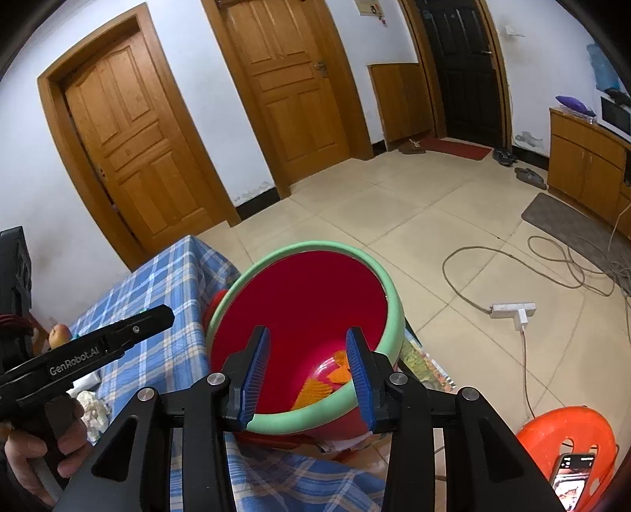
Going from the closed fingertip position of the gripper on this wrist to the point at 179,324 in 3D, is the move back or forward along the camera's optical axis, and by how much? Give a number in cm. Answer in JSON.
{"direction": "forward", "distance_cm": 14.0}

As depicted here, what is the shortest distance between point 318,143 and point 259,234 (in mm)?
1074

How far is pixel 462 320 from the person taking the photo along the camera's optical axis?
700 mm

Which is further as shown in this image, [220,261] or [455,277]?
[455,277]

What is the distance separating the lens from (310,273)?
0.355 m

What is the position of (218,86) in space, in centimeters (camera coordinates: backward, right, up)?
(-120.9, -61.6, 123.4)

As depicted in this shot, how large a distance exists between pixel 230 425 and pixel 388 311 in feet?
0.593

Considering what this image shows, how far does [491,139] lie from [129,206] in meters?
3.291

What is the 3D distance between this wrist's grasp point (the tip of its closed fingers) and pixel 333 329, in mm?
317

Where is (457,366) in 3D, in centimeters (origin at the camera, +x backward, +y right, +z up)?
(-59.4, 44.3, -29.1)

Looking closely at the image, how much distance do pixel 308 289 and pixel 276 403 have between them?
0.668 feet

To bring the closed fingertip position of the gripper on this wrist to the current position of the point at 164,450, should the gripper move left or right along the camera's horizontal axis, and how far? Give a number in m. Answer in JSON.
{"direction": "left", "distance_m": 0.047}

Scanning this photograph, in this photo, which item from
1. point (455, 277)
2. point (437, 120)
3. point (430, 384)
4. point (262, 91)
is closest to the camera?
point (430, 384)

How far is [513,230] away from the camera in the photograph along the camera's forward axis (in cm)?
88.9

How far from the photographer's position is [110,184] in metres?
1.367

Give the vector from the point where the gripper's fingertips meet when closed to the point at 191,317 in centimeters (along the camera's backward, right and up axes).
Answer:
(-14.0, -14.6, -2.2)

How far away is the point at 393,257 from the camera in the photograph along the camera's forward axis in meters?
1.037

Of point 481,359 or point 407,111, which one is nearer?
point 481,359

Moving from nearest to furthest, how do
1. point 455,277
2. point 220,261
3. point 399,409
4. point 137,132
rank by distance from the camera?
point 399,409, point 220,261, point 455,277, point 137,132

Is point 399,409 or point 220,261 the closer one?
point 399,409

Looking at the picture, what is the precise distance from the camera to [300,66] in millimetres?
1517

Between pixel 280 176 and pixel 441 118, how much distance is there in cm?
189.4

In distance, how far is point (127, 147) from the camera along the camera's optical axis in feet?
4.229

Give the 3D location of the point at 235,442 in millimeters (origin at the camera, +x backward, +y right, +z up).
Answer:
(-154, -61, -140)

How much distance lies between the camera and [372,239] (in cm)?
117.2

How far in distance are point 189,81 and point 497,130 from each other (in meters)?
2.555

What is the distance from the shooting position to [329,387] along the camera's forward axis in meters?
0.411
